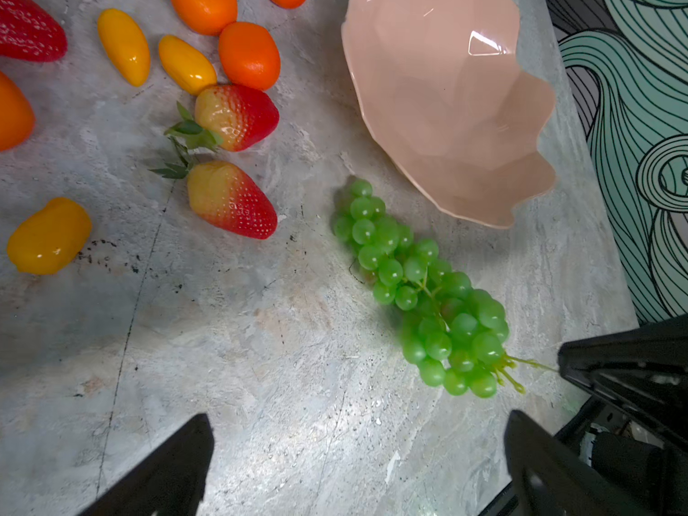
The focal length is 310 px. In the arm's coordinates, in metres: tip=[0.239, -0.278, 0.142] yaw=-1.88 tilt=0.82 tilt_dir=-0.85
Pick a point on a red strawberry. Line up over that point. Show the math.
Red strawberry: pixel (16, 22)
Where the gripper would land: (264, 366)
Error right in the image ≈ -0.140 m
Error up in the image ≈ 0.170 m
Image right, in the arm's axes = (cos(yaw), sin(yaw)) = (cos(-1.88), sin(-1.88)) = (-0.304, -0.953)
Image up, in the arm's axes = (-sin(yaw), cos(yaw)) = (0.953, -0.304)
Move = error right * image right + error up * image up = -0.140 * (-0.304, -0.953) + 0.170 * (0.953, -0.304) = (0.205, 0.082) m
Target = tip + move = (0.239, -0.278) + (0.205, 0.082) = (0.444, -0.196) m
Distance to move = sqrt(0.205^2 + 0.082^2) = 0.221 m
Lined up before moving (within 0.02 m)? 0.221 >= 0.02, so no
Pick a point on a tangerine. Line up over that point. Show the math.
Tangerine: pixel (246, 45)
Where the gripper would land: (264, 366)
Error right in the image ≈ -0.031 m
Error up in the image ≈ 0.202 m
Image right, in the arm's axes = (cos(yaw), sin(yaw)) = (cos(-1.88), sin(-1.88)) = (-0.304, -0.953)
Image up, in the arm's axes = (-sin(yaw), cos(yaw)) = (0.953, -0.304)
Move = error right * image right + error up * image up = -0.031 * (-0.304, -0.953) + 0.202 * (0.953, -0.304) = (0.202, -0.032) m
Target = tip + move = (0.239, -0.278) + (0.202, -0.032) = (0.441, -0.310) m
Distance to move = sqrt(0.202^2 + (-0.032)^2) = 0.205 m
Lined up before moving (within 0.02 m)? 0.205 >= 0.02, so no
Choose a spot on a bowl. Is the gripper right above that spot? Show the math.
Bowl: pixel (455, 111)
Where the gripper would land: (264, 366)
Error right in the image ≈ 0.195 m
Error up in the image ≈ 0.244 m
Image right, in the arm's axes = (cos(yaw), sin(yaw)) = (cos(-1.88), sin(-1.88)) = (-0.304, -0.953)
Image up, in the arm's axes = (-sin(yaw), cos(yaw)) = (0.953, -0.304)
Move = error right * image right + error up * image up = 0.195 * (-0.304, -0.953) + 0.244 * (0.953, -0.304) = (0.173, -0.260) m
Target = tip + move = (0.239, -0.278) + (0.173, -0.260) = (0.412, -0.538) m
Distance to move = sqrt(0.173^2 + (-0.260)^2) = 0.312 m
Lined up (within 0.02 m)? 0.312 >= 0.02, so no
